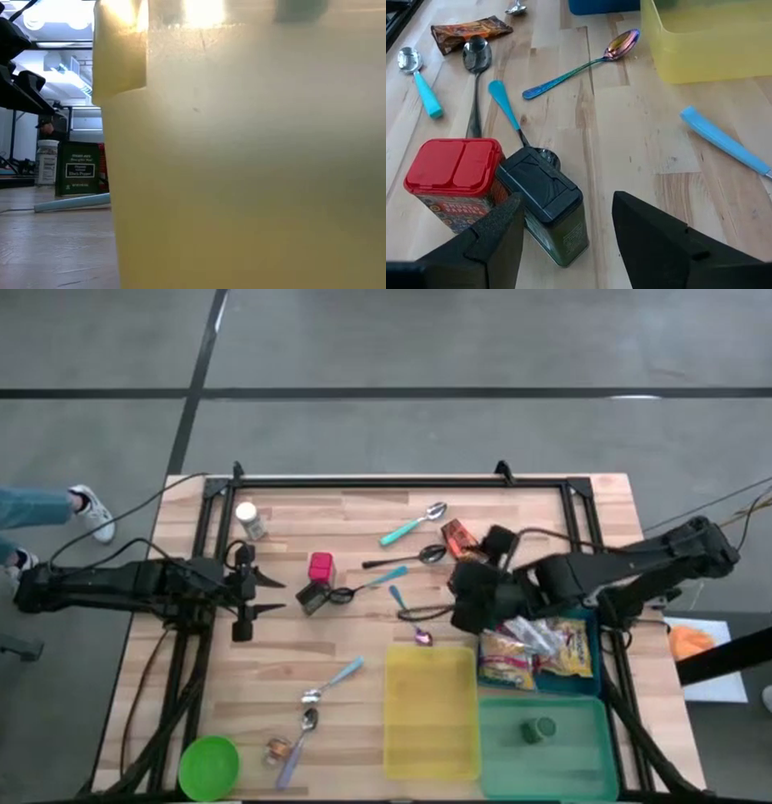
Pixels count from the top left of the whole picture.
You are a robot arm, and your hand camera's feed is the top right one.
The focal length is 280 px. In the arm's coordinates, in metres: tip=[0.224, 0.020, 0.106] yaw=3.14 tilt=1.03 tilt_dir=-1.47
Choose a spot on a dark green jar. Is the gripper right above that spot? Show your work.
Dark green jar: pixel (550, 208)
Spot straight below the gripper: (587, 281)
Offset right in the picture ~ -0.014 m
Offset up in the picture ~ 0.021 m
Picture right, in the arm's axes = (cos(yaw), sin(yaw)) = (cos(3.14), sin(3.14)) = (-1.000, 0.002)
Picture up, in the arm's axes = (-sin(yaw), cos(yaw)) = (-0.002, -1.000)
Move = offset right * picture right + offset up * picture up = -0.014 * (-1.000, 0.002) + 0.021 * (-0.002, -1.000) = (0.014, -0.021) m
Goal = tip + move = (0.224, 0.020) + (0.014, -0.021) = (0.238, -0.001) m
Distance to move = sqrt(0.014**2 + (-0.021)**2) = 0.025 m
Lined up (within 0.02 m)? 0.025 >= 0.02, so no
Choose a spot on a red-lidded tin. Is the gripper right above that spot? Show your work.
Red-lidded tin: pixel (458, 183)
Spot straight below the gripper: (587, 281)
Offset right in the picture ~ -0.075 m
Offset up in the picture ~ 0.045 m
Picture right, in the arm's axes = (cos(yaw), sin(yaw)) = (cos(3.14), sin(3.14)) = (-1.000, 0.002)
Picture up, in the arm's axes = (-sin(yaw), cos(yaw)) = (-0.002, -1.000)
Move = offset right * picture right + offset up * picture up = -0.075 * (-1.000, 0.002) + 0.045 * (-0.002, -1.000) = (0.075, -0.045) m
Goal = tip + move = (0.224, 0.020) + (0.075, -0.045) = (0.299, -0.025) m
Distance to move = sqrt(0.075**2 + (-0.045)**2) = 0.087 m
Lined up (within 0.02 m)? 0.087 >= 0.02, so no
